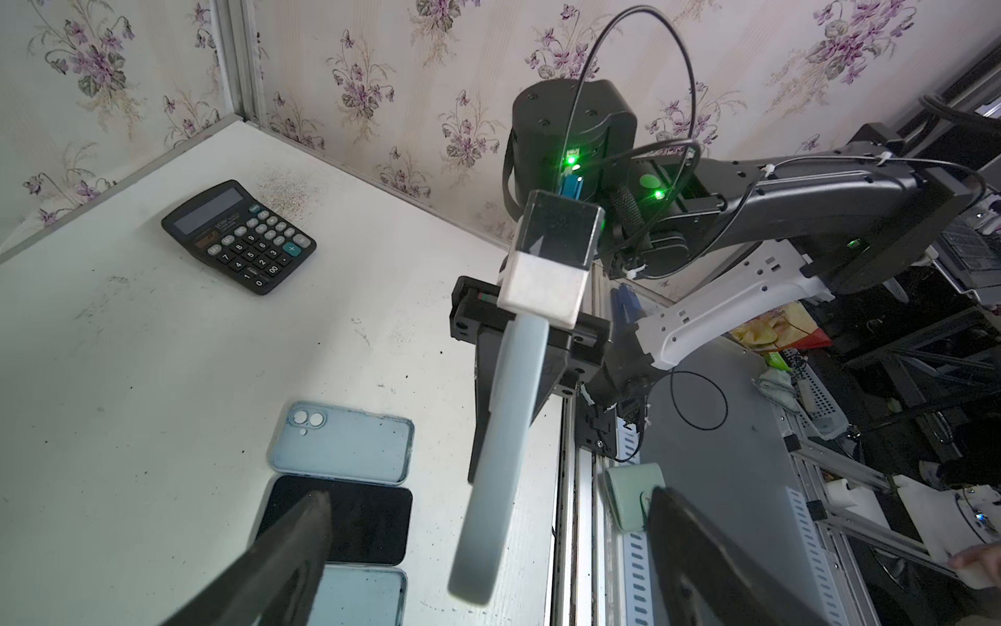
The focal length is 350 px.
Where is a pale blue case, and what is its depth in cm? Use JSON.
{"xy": [356, 446], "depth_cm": 42.3}
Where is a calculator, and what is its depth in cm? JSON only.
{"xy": [224, 227], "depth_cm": 48.8}
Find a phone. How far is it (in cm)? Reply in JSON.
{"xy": [370, 514], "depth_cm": 38.7}
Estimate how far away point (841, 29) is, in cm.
48.0
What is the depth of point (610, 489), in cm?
50.5
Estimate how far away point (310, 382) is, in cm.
44.4
